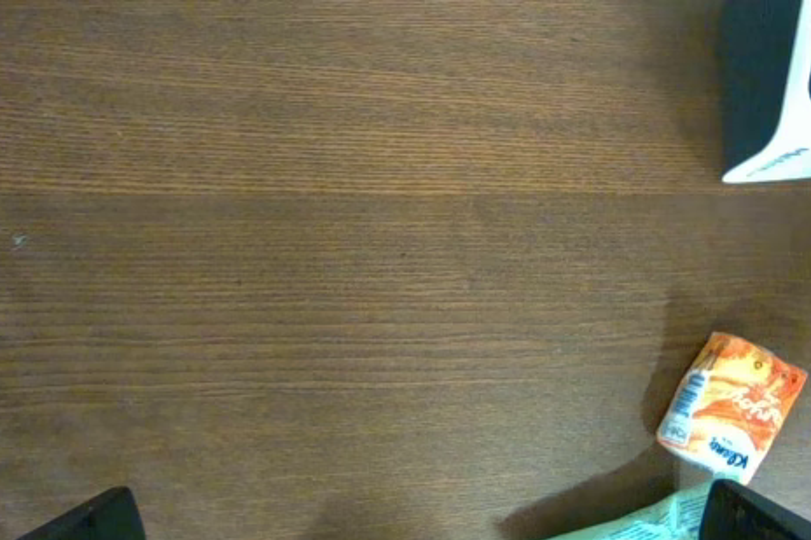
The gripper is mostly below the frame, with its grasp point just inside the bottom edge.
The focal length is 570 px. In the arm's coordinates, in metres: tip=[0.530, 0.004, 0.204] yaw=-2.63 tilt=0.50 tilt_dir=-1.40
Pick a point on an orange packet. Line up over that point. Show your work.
Orange packet: at (741, 385)
Where the gripper would land: (353, 381)
Gap right in the image: about 0.215 m
Gap up in the image: about -0.001 m
Image right, in the arm's axes = (cos(yaw), sin(yaw)) = (cos(-2.63), sin(-2.63)) = (-0.872, -0.490)
Image up, in the arm's axes = (-sin(yaw), cos(yaw)) = (0.490, -0.872)
Move = gap right * image right + gap up * image up = 0.215 * (-0.872, -0.490) + (-0.001) * (0.490, -0.872) = (-0.188, -0.104) m
Target = tip + move = (0.530, 0.004) + (-0.188, -0.104) = (0.342, -0.100) m
Length of the move = sqrt((-0.188)^2 + (-0.104)^2) = 0.215 m
Lined up before moving (within 0.02 m)? 0.215 >= 0.02, so no
